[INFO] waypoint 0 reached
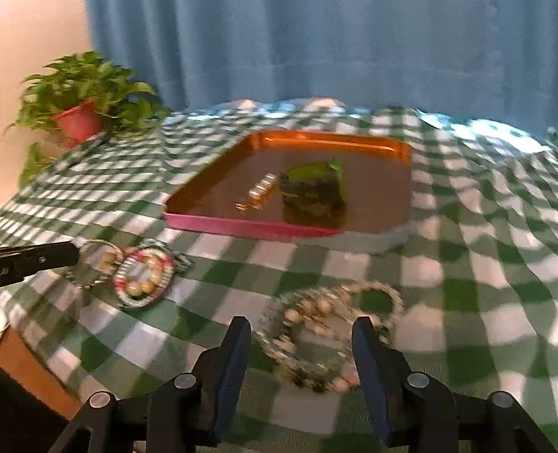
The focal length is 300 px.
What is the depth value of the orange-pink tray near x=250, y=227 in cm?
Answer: 25.1cm
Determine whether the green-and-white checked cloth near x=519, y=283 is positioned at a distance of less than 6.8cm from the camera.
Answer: No
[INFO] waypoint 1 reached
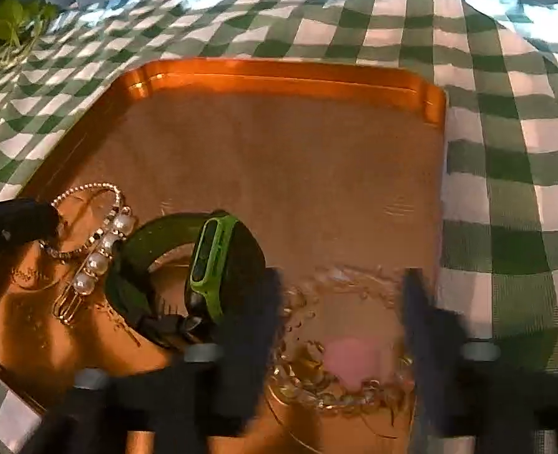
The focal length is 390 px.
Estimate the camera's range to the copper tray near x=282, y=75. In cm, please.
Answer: 25.2cm
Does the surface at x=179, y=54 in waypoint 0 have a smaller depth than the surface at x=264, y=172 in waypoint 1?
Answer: No
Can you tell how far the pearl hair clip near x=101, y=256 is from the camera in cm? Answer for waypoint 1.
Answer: 18.2cm
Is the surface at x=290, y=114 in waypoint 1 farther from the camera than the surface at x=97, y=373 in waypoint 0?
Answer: Yes
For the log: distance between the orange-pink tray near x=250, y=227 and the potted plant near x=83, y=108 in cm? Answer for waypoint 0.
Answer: 66.8cm
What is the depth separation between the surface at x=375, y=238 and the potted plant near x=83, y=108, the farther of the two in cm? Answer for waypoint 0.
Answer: 38.5cm
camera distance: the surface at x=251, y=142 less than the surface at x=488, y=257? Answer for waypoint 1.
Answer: No
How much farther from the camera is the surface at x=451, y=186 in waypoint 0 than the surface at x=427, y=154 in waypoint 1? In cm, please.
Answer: 10.5cm
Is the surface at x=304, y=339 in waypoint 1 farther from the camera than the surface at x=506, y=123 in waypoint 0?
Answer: No
